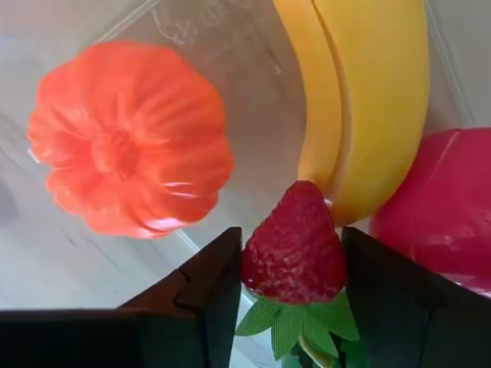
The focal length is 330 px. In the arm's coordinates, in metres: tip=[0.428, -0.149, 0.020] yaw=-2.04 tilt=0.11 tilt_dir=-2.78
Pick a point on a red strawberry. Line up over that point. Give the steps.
Red strawberry: pixel (294, 255)
Where the gripper would land: (298, 245)
Offset right in the image ~ -0.005 m
Offset up in the image ~ 0.013 m, ignoring height (the point only appears below the landing spot because of the viewpoint)
Image right, in the arm's axes = (cos(yaw), sin(yaw)) = (cos(-2.04), sin(-2.04)) = (-0.452, -0.892)
Image up, in the arm's axes = (-sin(yaw), cos(yaw)) = (0.892, -0.452)
Move = offset right * image right + offset up * image up = -0.005 * (-0.452, -0.892) + 0.013 * (0.892, -0.452) = (0.014, -0.001) m
Target = tip + move = (0.428, -0.149) + (0.014, -0.001) = (0.442, -0.150) m
Length of the move = sqrt(0.014**2 + (-0.001)**2) = 0.014 m
Lined up before moving (within 0.02 m)? 0.014 < 0.02, so yes
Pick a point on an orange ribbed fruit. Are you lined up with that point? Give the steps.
Orange ribbed fruit: pixel (127, 138)
Where the gripper would land: (298, 245)
Offset right in the image ~ -0.044 m
Offset up in the image ~ 0.042 m
Image right, in the arm's axes = (cos(yaw), sin(yaw)) = (cos(-2.04), sin(-2.04)) = (-0.452, -0.892)
Image up, in the arm's axes = (-sin(yaw), cos(yaw)) = (0.892, -0.452)
Move = offset right * image right + offset up * image up = -0.044 * (-0.452, -0.892) + 0.042 * (0.892, -0.452) = (0.057, 0.020) m
Target = tip + move = (0.428, -0.149) + (0.057, 0.020) = (0.485, -0.129) m
Length of the move = sqrt(0.057**2 + 0.020**2) = 0.060 m
Lined up (within 0.02 m)? 0.060 >= 0.02, so no
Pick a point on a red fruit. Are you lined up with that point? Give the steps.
Red fruit: pixel (484, 221)
Where the gripper would land: (298, 245)
Offset right in the image ~ 0.042 m
Offset up in the image ~ 0.021 m
Image right, in the arm's axes = (cos(yaw), sin(yaw)) = (cos(-2.04), sin(-2.04)) = (-0.452, -0.892)
Image up, in the arm's axes = (-sin(yaw), cos(yaw)) = (0.892, -0.452)
Move = offset right * image right + offset up * image up = 0.042 * (-0.452, -0.892) + 0.021 * (0.892, -0.452) = (0.000, -0.047) m
Target = tip + move = (0.428, -0.149) + (0.000, -0.047) = (0.428, -0.196) m
Length of the move = sqrt(0.000**2 + (-0.047)**2) = 0.047 m
Lined up (within 0.02 m)? 0.047 >= 0.02, so no
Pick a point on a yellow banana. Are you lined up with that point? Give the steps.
Yellow banana: pixel (367, 92)
Where the gripper would land: (298, 245)
Offset right in the image ~ 0.012 m
Offset up in the image ~ 0.051 m
Image right, in the arm's axes = (cos(yaw), sin(yaw)) = (cos(-2.04), sin(-2.04)) = (-0.452, -0.892)
Image up, in the arm's axes = (-sin(yaw), cos(yaw)) = (0.892, -0.452)
Move = offset right * image right + offset up * image up = 0.012 * (-0.452, -0.892) + 0.051 * (0.892, -0.452) = (0.040, -0.034) m
Target = tip + move = (0.428, -0.149) + (0.040, -0.034) = (0.468, -0.183) m
Length of the move = sqrt(0.040**2 + (-0.034)**2) = 0.052 m
Lined up (within 0.02 m)? 0.052 >= 0.02, so no
